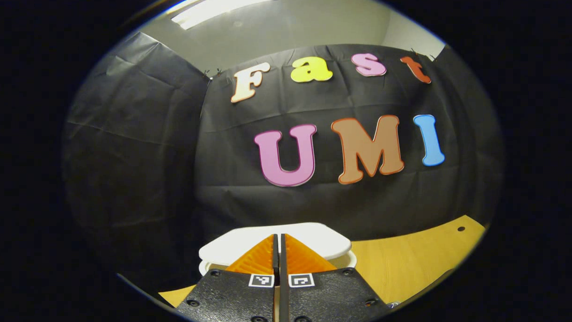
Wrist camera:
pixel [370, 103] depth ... 56 centimeters
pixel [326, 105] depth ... 63 centimeters
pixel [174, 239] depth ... 46 centimeters
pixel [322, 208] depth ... 63 centimeters
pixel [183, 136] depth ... 66 centimeters
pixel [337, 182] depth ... 61 centimeters
